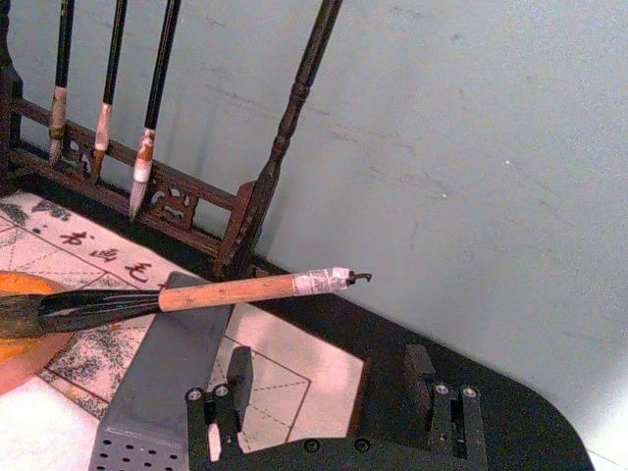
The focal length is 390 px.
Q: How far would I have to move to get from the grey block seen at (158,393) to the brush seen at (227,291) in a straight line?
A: Around 0.065 metres
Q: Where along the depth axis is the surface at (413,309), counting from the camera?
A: Around 0.441 metres
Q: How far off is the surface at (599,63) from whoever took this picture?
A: Around 0.315 metres
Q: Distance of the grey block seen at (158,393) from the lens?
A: Around 0.194 metres
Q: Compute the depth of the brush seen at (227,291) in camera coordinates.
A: Around 0.229 metres
